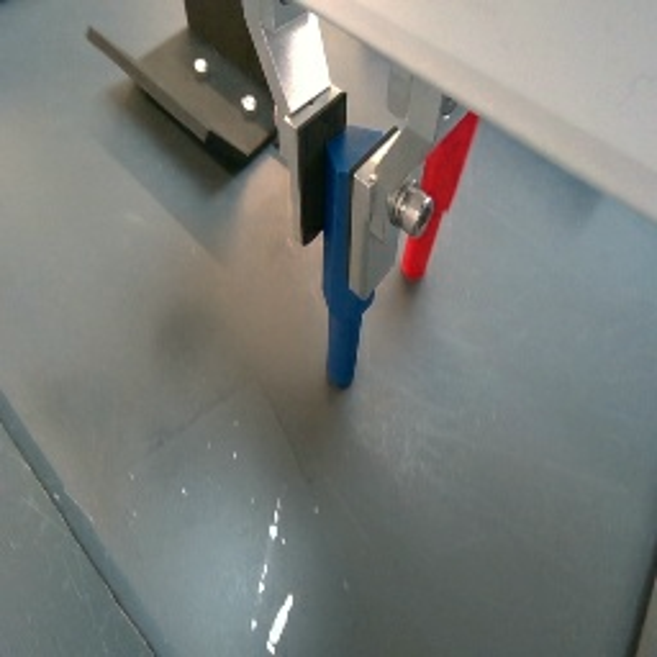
> Depth reading at pixel (291, 44) (cm)? Just the number.
12.2
> what is distance of pixel (509, 145) to the camera
(Unit: cm) Just the number.
28.8
> Distance of pixel (509, 145) relative to pixel (39, 609) (cm)? Just the number.
33.2
> In this image, is pixel (547, 558) over 30 cm away from the camera?
No.
